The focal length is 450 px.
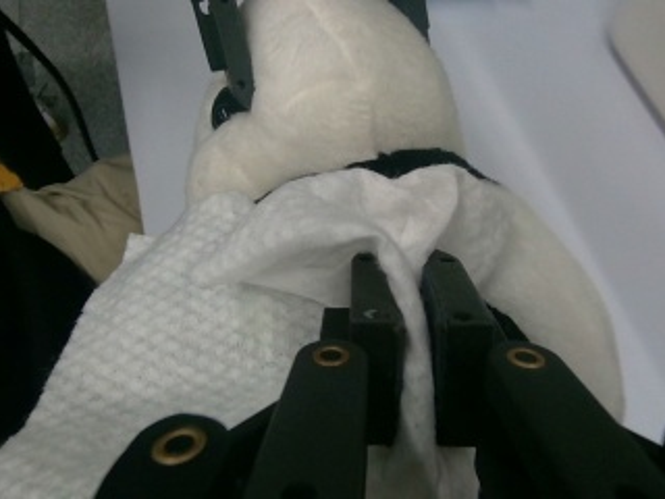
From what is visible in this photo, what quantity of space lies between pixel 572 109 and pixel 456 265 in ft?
0.846

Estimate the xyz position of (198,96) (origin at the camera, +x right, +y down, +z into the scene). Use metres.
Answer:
(-0.094, -0.108, 0.323)

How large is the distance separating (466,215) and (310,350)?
0.202 ft

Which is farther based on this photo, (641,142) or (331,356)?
(641,142)

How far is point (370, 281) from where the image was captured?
88 mm

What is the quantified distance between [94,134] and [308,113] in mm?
1206

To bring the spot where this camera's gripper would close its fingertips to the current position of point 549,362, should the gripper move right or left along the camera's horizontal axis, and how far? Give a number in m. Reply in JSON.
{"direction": "right", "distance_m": 0.018}

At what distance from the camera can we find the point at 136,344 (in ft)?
0.393

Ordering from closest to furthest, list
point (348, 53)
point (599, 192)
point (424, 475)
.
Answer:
point (424, 475), point (348, 53), point (599, 192)

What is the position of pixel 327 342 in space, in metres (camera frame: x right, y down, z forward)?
(-0.001, 0.015, 0.074)

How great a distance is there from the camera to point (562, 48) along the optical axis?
1.033 ft

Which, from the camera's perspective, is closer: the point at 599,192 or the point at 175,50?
the point at 599,192

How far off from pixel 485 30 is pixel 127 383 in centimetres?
33.4

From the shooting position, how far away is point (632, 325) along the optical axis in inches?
9.07

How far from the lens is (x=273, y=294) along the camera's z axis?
123 millimetres

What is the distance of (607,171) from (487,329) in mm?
253

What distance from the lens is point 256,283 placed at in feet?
0.401

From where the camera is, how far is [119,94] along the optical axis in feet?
4.002

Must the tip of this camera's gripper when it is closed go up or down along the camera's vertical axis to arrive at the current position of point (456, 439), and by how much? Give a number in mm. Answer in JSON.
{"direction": "down", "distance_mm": 26}

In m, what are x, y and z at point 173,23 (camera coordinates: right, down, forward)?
(-0.124, -0.176, 0.358)

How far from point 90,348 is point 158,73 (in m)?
0.270

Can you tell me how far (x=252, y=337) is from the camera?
4.67 inches

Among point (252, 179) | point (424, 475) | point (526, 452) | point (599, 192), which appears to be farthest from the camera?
point (599, 192)

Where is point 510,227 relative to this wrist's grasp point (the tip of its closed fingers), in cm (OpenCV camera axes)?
(3.4, -1.3, 1.0)

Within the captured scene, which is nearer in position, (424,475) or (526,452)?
(526,452)

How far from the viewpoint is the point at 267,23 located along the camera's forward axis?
160 millimetres

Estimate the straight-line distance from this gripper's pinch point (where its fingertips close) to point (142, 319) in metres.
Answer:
0.069
